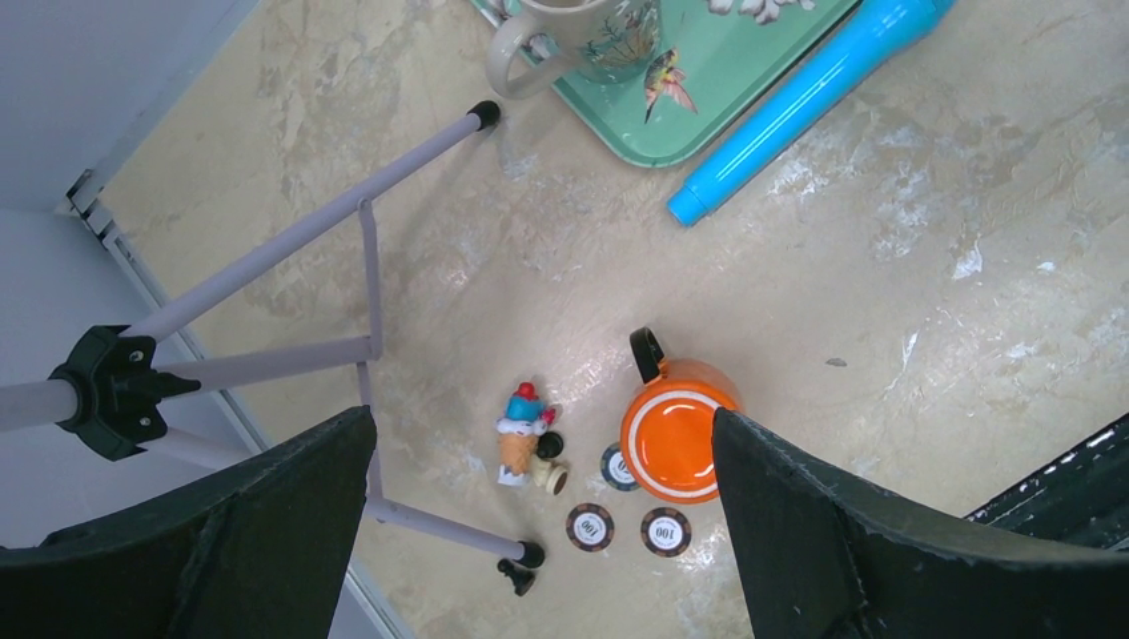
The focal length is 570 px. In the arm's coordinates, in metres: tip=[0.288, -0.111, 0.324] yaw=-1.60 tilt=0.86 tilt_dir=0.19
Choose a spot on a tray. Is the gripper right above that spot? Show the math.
Tray: at (739, 52)
Where the gripper would land: (651, 355)
Offset right in the picture ~ 0.060 m
Offset up in the picture ~ 0.224 m
Picture right, in the arm's axes = (cos(yaw), sin(yaw)) = (cos(-1.60), sin(-1.60)) = (-0.029, -1.000)
Picture up, in the arm's axes = (-sin(yaw), cos(yaw)) = (1.000, -0.029)
Move = offset right * picture right + offset up * picture up = 0.060 * (-0.029, -1.000) + 0.224 * (1.000, -0.029) = (0.222, -0.066) m
New position = tip + move = (0.288, -0.111) + (0.222, -0.066) = (0.510, -0.177) m
Length of the move = sqrt(0.222**2 + (-0.066)**2) = 0.232 m
Lined up (within 0.02 m)? 0.232 >= 0.02, so no
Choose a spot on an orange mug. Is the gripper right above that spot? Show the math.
Orange mug: at (687, 389)
Where the gripper would land: (651, 355)
Offset right in the picture ~ 0.027 m
Offset up in the picture ~ -0.018 m
Picture right, in the arm's axes = (cos(yaw), sin(yaw)) = (cos(-1.60), sin(-1.60)) = (-0.029, -1.000)
Picture up, in the arm's axes = (-sin(yaw), cos(yaw)) = (1.000, -0.029)
Move = offset right * picture right + offset up * picture up = 0.027 * (-0.029, -1.000) + (-0.018) * (1.000, -0.029) = (-0.019, -0.026) m
New position = tip + move = (0.288, -0.111) + (-0.019, -0.026) = (0.269, -0.137) m
Length of the move = sqrt((-0.019)**2 + (-0.026)**2) = 0.032 m
Lined up (within 0.02 m)? 0.032 >= 0.02, so no
